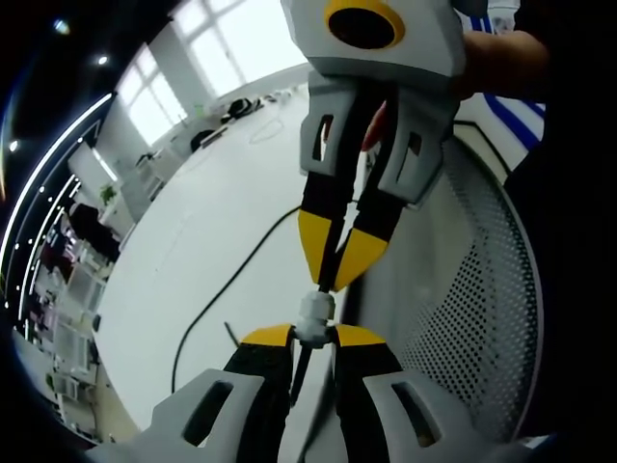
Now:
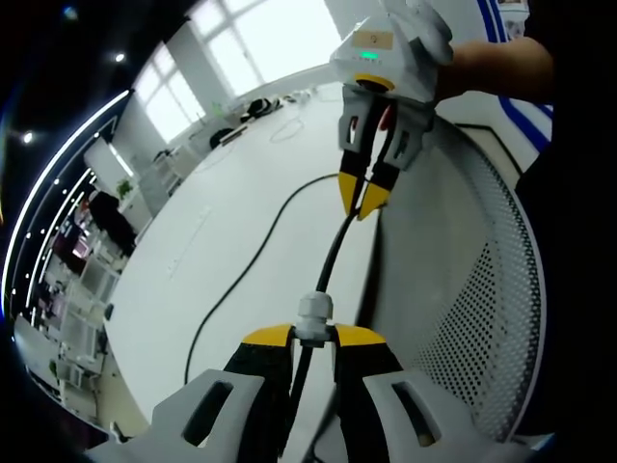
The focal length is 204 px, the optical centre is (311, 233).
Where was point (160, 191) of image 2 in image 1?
[142, 196]
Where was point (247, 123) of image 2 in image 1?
[227, 124]
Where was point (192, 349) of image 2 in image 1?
[177, 359]
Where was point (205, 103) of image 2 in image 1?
[187, 105]
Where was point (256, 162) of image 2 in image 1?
[236, 164]
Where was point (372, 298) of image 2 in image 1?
[355, 302]
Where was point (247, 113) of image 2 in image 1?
[227, 114]
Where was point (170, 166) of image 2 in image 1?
[152, 170]
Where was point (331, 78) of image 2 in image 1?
hidden
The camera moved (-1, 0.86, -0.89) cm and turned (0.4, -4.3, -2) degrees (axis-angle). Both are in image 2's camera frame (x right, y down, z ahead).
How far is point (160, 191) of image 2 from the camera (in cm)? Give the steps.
In image 1: (142, 196)
Lens distortion: too large to triangulate
Depth: about 113.6 cm
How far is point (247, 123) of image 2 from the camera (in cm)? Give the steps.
In image 1: (227, 124)
Lens distortion: too large to triangulate
Depth: about 139.4 cm
